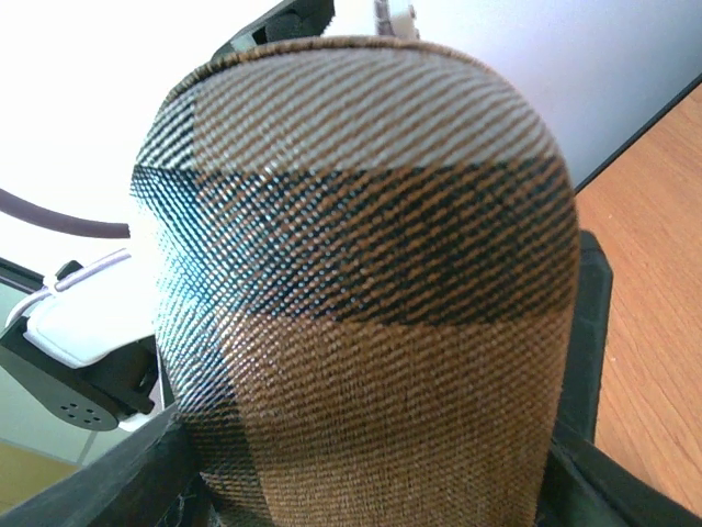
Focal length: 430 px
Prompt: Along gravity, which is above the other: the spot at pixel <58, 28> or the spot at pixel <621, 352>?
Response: spot at pixel <58, 28>

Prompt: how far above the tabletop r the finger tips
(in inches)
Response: 11.3

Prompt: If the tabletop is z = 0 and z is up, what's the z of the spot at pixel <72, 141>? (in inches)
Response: 22.0

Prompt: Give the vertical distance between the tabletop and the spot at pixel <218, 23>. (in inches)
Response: 17.5

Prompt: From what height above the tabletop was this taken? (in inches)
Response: 12.9

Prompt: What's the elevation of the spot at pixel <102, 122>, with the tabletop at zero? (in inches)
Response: 20.8

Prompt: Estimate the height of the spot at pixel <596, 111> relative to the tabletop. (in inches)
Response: 0.8

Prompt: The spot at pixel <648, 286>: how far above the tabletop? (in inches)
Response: 0.0

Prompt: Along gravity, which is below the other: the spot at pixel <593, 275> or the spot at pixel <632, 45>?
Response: spot at pixel <632, 45>

